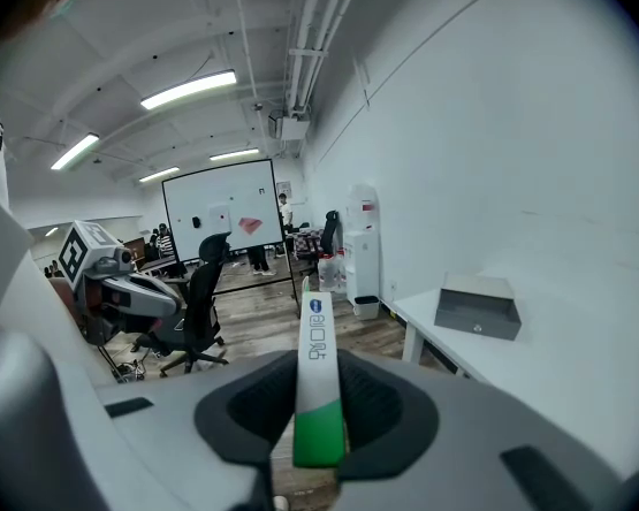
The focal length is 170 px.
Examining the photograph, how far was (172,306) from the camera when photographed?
18.4 cm

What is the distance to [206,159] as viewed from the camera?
3569 mm

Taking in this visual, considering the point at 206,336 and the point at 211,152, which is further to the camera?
the point at 211,152

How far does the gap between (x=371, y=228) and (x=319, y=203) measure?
2.235 m

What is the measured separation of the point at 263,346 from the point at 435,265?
1505 mm

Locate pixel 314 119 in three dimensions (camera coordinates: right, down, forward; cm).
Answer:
(-8.2, -263.3, 288.5)

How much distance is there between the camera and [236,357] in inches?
49.75

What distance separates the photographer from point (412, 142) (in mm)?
970

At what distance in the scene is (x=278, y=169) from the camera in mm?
4636

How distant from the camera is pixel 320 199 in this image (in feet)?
11.465

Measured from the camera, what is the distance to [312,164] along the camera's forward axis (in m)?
3.618

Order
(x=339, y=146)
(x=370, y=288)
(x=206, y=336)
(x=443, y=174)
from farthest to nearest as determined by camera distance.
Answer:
(x=339, y=146)
(x=370, y=288)
(x=206, y=336)
(x=443, y=174)

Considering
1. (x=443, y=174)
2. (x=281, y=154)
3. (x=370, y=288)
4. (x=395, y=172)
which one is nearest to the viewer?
(x=443, y=174)

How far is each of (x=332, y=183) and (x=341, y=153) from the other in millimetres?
612

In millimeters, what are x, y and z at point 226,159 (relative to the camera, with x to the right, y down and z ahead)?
(-2225, -2338, 3610)

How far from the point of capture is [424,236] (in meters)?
1.056

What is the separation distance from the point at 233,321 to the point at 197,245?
0.939 metres

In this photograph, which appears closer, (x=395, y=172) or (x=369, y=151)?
(x=395, y=172)

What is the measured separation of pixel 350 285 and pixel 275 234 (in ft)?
3.160

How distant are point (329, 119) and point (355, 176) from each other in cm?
119.9

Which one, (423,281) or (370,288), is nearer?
(423,281)

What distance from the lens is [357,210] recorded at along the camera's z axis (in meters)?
1.590

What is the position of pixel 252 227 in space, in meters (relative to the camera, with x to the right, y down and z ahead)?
(-0.672, -0.289, 1.678)
